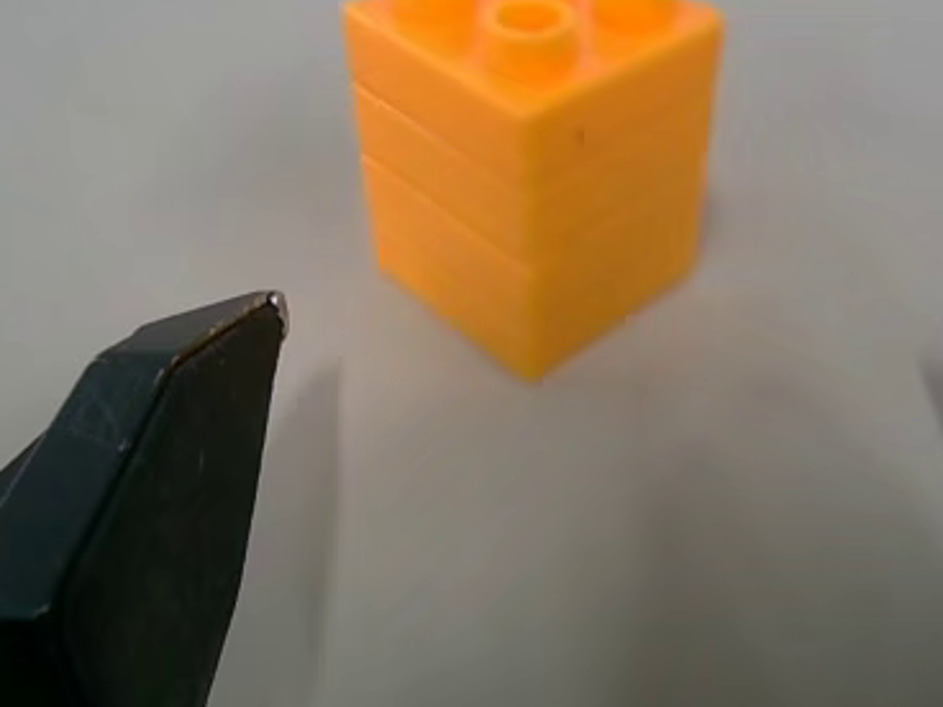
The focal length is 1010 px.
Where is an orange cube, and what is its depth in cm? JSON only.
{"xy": [531, 134], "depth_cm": 10.2}
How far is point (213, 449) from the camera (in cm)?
8.4
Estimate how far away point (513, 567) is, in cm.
10.1
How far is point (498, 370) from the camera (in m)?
0.121
